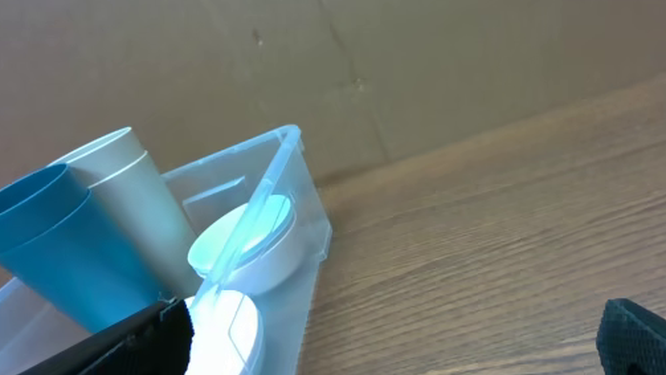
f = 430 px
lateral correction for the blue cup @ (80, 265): Left.
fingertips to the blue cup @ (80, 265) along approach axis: 24 centimeters.
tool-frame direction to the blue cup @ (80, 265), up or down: Down.
